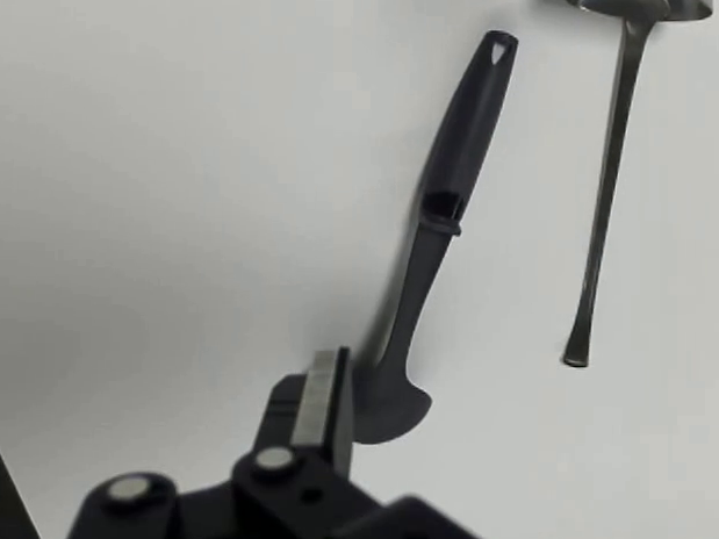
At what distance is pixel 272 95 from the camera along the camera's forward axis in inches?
20.53

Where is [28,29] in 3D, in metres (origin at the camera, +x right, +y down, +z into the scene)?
(-0.197, -0.144, 0.495)

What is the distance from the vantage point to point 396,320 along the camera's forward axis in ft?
1.83

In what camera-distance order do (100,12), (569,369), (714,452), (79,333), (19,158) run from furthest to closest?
1. (714,452)
2. (569,369)
3. (79,333)
4. (19,158)
5. (100,12)

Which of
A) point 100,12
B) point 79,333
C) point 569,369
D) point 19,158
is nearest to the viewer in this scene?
point 100,12

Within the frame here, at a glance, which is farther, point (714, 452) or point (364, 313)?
point (714, 452)

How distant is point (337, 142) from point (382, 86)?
0.159 feet

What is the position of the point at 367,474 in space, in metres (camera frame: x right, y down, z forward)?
(0.008, 0.175, 0.675)

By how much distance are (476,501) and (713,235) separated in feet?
1.00

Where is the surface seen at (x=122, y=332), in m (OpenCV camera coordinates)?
(-0.173, 0.047, 0.597)

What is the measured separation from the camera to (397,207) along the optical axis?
56.5cm

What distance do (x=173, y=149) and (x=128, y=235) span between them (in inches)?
2.83

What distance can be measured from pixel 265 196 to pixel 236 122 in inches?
2.18

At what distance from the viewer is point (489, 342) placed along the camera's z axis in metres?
0.62

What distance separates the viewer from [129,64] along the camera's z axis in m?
0.51

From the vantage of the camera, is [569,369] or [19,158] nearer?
[19,158]

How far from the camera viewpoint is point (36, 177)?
0.54 meters

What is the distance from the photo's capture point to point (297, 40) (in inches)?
19.92

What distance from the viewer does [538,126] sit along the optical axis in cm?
54.2

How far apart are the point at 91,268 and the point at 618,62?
1.276ft

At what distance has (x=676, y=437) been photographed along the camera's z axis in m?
0.68

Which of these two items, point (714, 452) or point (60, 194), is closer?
point (60, 194)

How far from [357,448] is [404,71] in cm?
31.6
